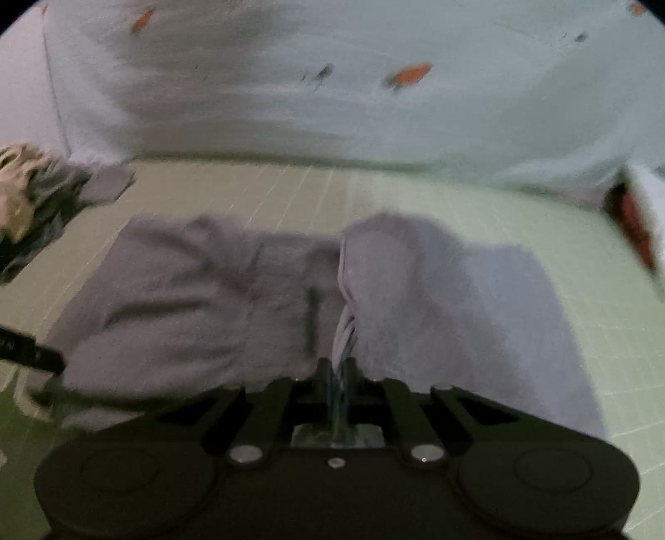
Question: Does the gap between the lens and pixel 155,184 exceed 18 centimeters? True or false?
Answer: true

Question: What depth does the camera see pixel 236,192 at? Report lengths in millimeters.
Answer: 412 millimeters

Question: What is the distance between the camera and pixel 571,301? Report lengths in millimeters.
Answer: 284 millimeters

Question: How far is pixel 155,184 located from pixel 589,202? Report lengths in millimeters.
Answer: 857 millimeters

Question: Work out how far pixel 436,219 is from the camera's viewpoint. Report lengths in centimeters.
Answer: 38.0 centimeters

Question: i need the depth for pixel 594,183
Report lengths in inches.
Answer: 18.3 inches

